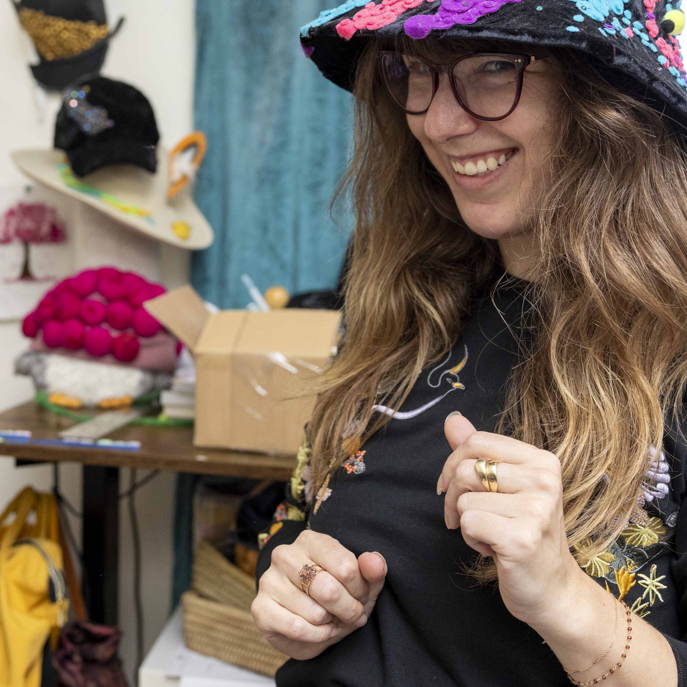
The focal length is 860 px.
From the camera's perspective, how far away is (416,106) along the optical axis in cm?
87

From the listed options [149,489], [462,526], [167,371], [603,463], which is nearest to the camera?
[462,526]

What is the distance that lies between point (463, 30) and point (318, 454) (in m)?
0.48

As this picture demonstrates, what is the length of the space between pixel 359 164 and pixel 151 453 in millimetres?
711

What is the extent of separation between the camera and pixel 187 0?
201cm

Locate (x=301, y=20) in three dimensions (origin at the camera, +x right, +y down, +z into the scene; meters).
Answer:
(-0.09, -0.72, 1.88)

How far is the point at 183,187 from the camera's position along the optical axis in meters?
1.96

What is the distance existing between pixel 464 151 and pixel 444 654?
0.46 m

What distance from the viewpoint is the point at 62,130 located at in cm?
179

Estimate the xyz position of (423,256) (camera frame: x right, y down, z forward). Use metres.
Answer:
(0.09, -0.10, 1.02)

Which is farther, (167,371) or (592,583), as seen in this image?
(167,371)

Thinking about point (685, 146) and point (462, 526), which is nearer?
point (462, 526)

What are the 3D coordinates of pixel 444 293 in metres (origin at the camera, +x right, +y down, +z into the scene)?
(0.12, -0.06, 0.98)

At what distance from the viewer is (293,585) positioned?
0.80m

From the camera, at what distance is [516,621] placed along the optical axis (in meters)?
0.76

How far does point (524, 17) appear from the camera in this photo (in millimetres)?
694

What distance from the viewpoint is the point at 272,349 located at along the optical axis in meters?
1.48

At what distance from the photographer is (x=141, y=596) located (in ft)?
7.36

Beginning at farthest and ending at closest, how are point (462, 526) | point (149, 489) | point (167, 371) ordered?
point (149, 489), point (167, 371), point (462, 526)

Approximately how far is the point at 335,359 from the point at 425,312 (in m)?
0.14

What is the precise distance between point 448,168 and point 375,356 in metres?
0.23

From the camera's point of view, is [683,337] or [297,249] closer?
[683,337]

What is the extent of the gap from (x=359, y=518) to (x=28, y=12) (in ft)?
5.33
